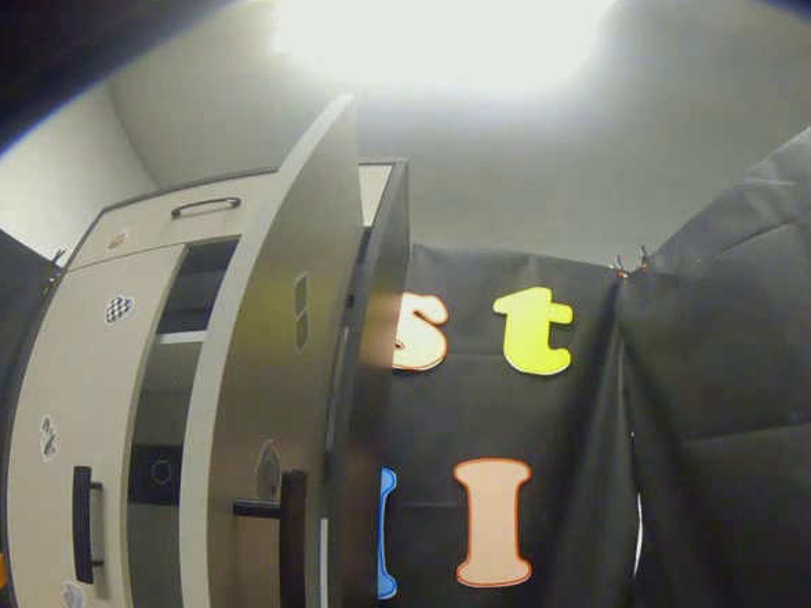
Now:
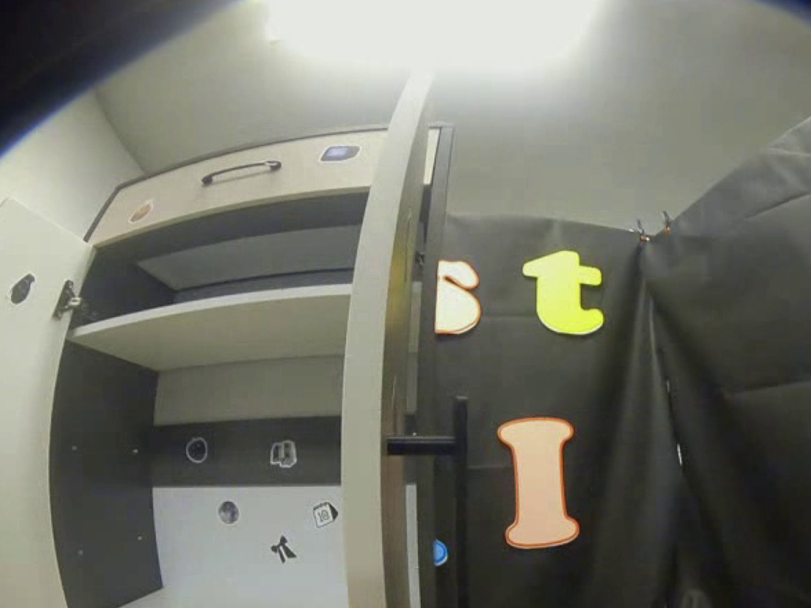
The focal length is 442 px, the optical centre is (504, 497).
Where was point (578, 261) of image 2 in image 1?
[550, 298]
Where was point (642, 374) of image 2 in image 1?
[607, 416]
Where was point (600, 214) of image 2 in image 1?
[582, 249]
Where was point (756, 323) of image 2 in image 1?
[715, 367]
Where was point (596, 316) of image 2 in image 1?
[563, 356]
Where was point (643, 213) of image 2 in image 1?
[623, 248]
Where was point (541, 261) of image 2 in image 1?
[512, 297]
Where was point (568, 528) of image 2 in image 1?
[521, 569]
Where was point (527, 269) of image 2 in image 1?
[498, 305]
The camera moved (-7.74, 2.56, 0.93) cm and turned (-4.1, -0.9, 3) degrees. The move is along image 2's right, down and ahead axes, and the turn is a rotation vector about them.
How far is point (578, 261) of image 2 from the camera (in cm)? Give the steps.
Same point in image 1: (550, 298)
Lens distortion: too large to triangulate
Estimated depth ≈ 91.4 cm
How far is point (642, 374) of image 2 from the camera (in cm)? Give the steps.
Same point in image 1: (607, 416)
Lens distortion: too large to triangulate
Estimated depth ≈ 92.8 cm
